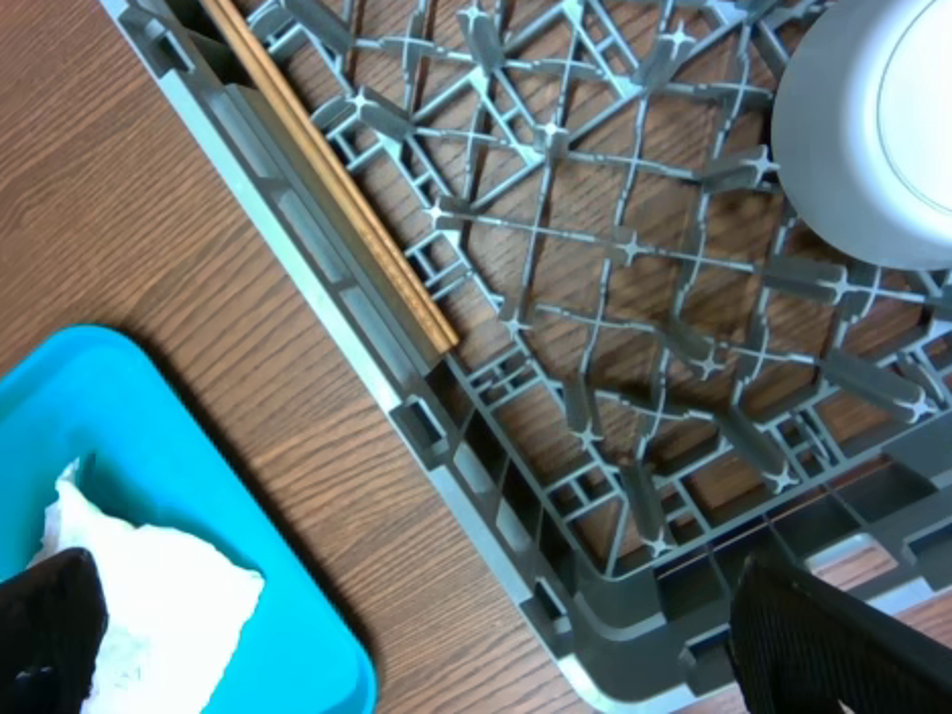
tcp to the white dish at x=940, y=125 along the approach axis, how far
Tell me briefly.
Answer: Approx. 14.9 centimetres.
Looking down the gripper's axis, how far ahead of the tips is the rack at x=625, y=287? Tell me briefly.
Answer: Roughly 24.7 centimetres.
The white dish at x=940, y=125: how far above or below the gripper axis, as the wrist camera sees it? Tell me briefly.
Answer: Estimate: 4.8 centimetres up.
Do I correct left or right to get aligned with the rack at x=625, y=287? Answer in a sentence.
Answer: For the rack at x=625, y=287, it's right.
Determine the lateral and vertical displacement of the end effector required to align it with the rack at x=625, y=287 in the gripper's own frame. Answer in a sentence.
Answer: Go 10.5 centimetres right and 4.2 centimetres down.
